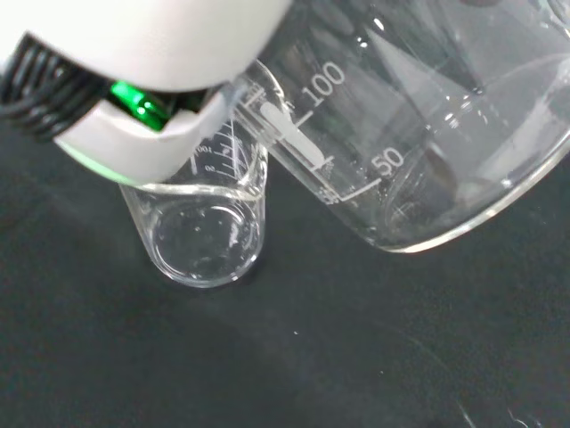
1. Estimate, in the real 3D scene, the distance from the spot at (492, 361) to the spot at (549, 179). Use cm.
around 11.9 centimeters
2. What's the depth to the spot at (435, 402) in cm?
around 25.8 centimeters
3. How far off is the spot at (368, 411) from whoever took this picture in cm?
around 25.5 centimeters
4. which one is more distant the spot at (492, 361) or the spot at (549, 179)
the spot at (549, 179)
5. Judging from the image, how far is the spot at (379, 386) from the spot at (368, 411) in cm?
around 1.3 centimeters
6. Distance of the spot at (101, 193) from the lens in cm?
around 30.4 centimeters
7. distance from the spot at (101, 193) to the spot at (435, 402) in cm?
around 20.5 centimeters
8. From the camera, how far is the spot at (224, 312) in cm?
around 27.4 centimeters
